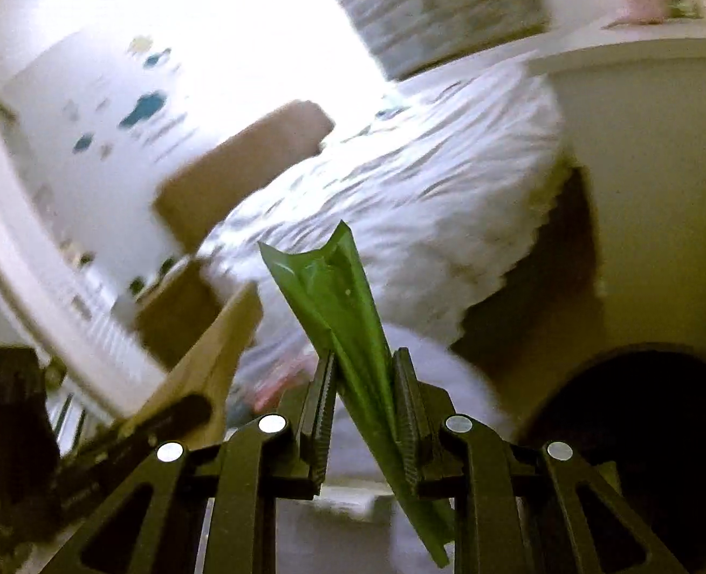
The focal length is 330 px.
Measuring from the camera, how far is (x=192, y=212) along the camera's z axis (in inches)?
86.04

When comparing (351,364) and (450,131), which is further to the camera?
(450,131)

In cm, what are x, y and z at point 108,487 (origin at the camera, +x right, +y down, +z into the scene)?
(-11.4, 9.3, 10.2)

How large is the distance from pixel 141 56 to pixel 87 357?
237.2 centimetres

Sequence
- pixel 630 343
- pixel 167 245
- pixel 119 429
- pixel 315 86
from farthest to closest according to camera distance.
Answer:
pixel 315 86, pixel 167 245, pixel 630 343, pixel 119 429

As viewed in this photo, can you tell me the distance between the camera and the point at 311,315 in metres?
0.14

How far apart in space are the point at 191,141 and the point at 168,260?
93.6cm

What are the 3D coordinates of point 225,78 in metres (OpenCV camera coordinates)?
(-1.049, -1.694, 2.198)

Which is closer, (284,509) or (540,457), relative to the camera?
(540,457)

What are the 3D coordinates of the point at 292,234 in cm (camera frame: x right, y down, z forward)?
(-25.9, -22.3, 139.2)

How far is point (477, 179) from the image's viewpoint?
79.0 centimetres

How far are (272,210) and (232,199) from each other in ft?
1.59

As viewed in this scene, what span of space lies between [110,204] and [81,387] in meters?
1.75

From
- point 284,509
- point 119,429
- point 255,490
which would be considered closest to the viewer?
point 255,490

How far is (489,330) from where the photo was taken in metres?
0.70

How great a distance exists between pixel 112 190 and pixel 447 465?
268.1 centimetres

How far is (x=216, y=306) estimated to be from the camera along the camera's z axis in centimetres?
210.5

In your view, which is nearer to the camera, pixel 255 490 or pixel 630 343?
pixel 255 490

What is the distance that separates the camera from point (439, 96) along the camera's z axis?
1.68 m

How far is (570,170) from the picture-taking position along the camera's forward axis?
2.864ft

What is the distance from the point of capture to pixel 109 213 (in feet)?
6.33

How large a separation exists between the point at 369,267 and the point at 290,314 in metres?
0.20

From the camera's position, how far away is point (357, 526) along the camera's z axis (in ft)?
0.76
